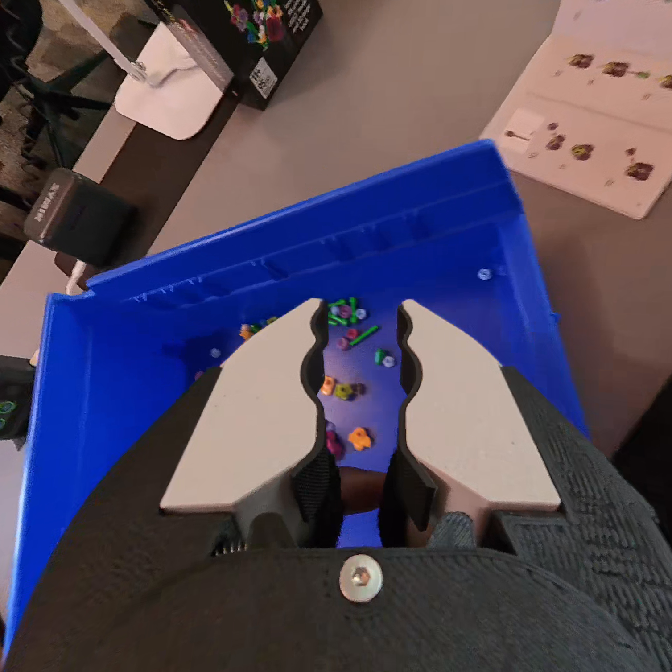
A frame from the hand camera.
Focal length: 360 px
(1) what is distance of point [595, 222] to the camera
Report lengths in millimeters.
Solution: 213 millimeters
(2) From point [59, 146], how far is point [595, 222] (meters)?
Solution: 2.019 meters
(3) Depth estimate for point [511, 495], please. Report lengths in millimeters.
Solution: 62 millimeters
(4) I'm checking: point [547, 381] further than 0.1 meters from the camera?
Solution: yes
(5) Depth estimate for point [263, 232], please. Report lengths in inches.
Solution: 7.8 inches
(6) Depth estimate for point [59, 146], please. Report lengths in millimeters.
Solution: 1583 millimeters
